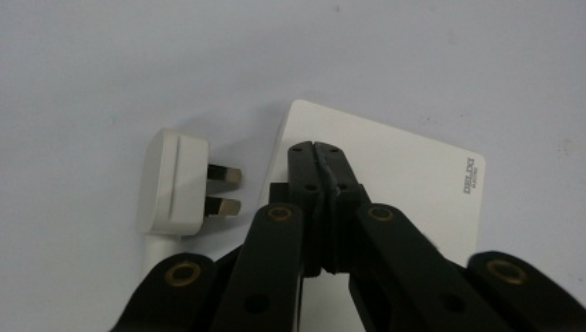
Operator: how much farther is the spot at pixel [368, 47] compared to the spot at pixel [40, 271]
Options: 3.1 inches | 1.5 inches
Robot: 1.5 inches
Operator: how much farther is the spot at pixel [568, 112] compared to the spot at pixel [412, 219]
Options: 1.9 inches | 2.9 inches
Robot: 1.9 inches
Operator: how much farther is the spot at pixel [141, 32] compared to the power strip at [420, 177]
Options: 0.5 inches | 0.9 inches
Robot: 0.9 inches
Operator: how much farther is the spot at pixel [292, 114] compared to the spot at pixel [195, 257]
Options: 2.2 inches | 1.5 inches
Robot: 2.2 inches
